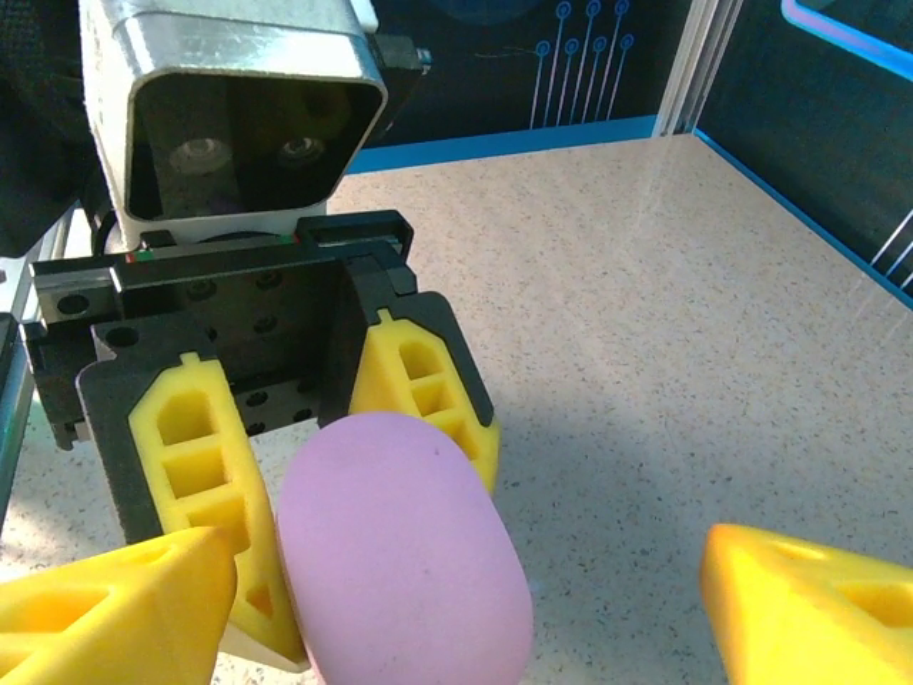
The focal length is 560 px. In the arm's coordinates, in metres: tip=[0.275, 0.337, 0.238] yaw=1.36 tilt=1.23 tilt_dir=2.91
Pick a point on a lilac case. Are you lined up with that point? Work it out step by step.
Lilac case: at (407, 557)
Where the gripper would land, going straight down: (464, 570)
Gap right in the image ≈ -0.011 m
Gap up in the image ≈ 0.002 m
Image right, in the arm's axes = (cos(yaw), sin(yaw)) = (cos(1.36), sin(1.36)) = (0.209, 0.978)
Image up, in the arm's axes = (-sin(yaw), cos(yaw)) = (-0.978, 0.209)
Move = gap right × image right + gap up × image up = -0.011 × (0.209, 0.978) + 0.002 × (-0.978, 0.209) = (-0.004, -0.010) m
Goal = tip + move = (0.275, 0.337) + (-0.004, -0.010) = (0.271, 0.327) m
Distance to move = √((-0.004)² + (-0.010)²) = 0.011 m
Lined up (within 0.02 m)? 0.011 < 0.02, so yes
